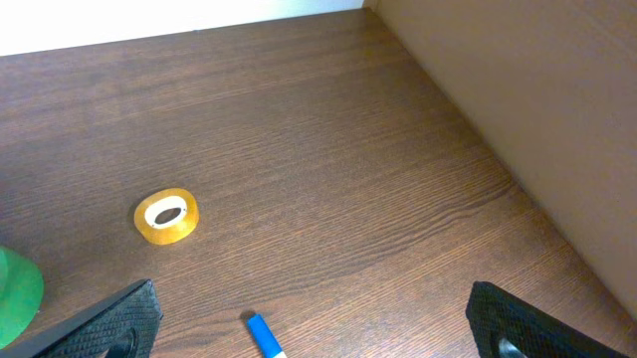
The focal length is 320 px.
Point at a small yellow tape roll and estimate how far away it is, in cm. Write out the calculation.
Position in the image: (164, 233)
Edges: (157, 193), (176, 241)
Span in the image = sqrt((176 - 157)^2 + (241 - 193)^2) = 52 px
Real span ≈ 5.3 cm
Distance from the camera = focal length * real span / span in the image = 320 * 5.3 / 52 = 32.6 cm
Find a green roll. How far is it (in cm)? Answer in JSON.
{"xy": [21, 276], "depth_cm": 25.9}
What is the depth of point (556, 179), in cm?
40.2
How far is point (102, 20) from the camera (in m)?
0.42
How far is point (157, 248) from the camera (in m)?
0.32
